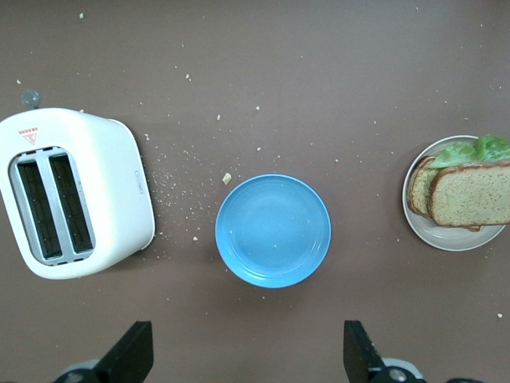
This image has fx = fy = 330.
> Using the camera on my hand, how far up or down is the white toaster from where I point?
Up by 7.2 cm
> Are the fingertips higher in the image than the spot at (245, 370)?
Yes
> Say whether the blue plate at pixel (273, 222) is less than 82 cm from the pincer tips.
Yes
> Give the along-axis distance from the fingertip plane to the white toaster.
~26.8 cm
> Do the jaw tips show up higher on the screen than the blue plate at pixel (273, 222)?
No
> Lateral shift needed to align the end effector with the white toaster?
Left by 25.1 cm
